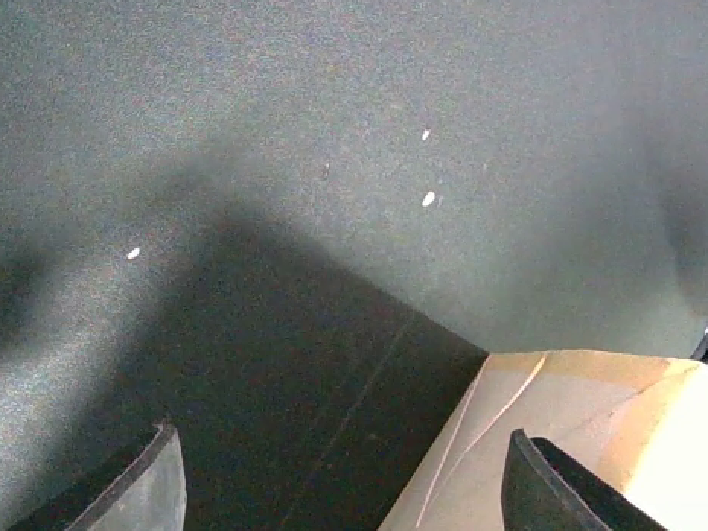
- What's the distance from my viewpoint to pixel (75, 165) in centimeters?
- It's roughly 9.8cm from the lens.
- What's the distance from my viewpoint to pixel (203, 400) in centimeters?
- It's roughly 12.9cm from the lens.
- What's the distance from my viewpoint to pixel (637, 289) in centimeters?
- It's roughly 26.0cm from the lens.
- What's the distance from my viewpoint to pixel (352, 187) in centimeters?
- It's roughly 13.8cm from the lens.
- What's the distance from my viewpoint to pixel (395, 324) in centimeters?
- It's roughly 16.3cm from the lens.
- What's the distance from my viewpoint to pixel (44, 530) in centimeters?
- It's roughly 6.2cm from the lens.
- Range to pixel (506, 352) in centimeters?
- I'd estimate 20.5cm.
